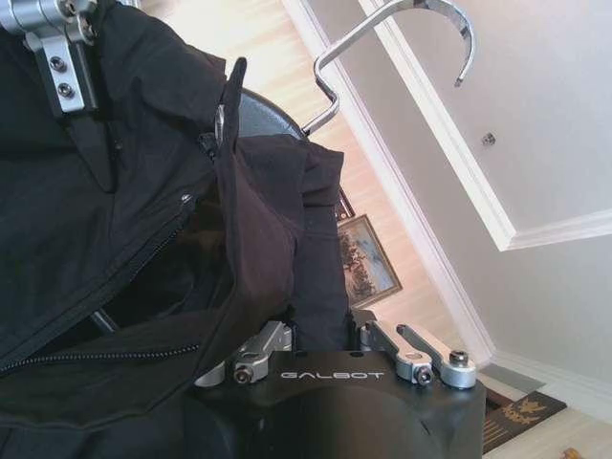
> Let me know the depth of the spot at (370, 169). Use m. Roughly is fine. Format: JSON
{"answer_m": 3.83}
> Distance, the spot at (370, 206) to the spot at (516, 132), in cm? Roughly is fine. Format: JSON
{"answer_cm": 169}
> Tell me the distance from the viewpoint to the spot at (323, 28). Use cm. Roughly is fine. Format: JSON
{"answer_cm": 392}
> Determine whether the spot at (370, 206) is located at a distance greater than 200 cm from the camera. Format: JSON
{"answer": true}
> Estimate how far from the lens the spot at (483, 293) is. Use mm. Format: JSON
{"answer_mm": 3296}
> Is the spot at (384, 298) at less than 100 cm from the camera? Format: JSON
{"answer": false}
